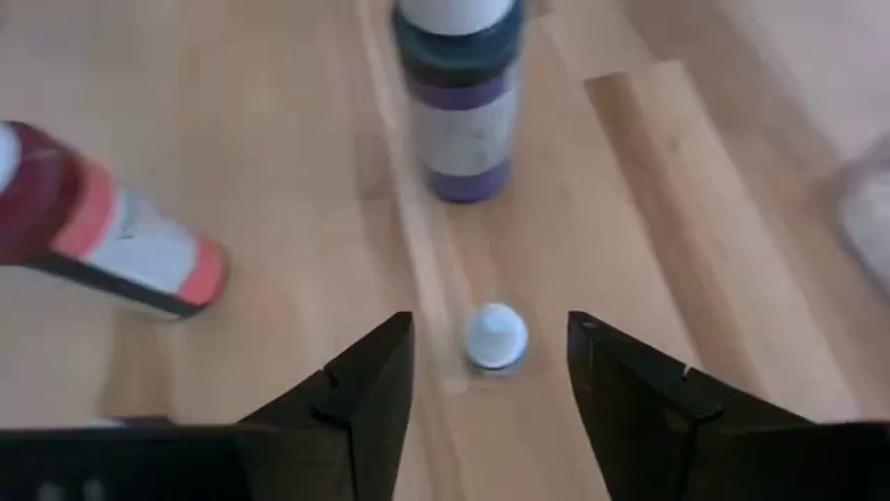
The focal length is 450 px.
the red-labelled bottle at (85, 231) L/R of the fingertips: Left.
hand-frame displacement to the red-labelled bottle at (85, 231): 4.0 inches left, 0.8 inches up and 0.4 inches forward.
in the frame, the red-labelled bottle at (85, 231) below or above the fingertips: Above.
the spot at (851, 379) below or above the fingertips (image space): Below.
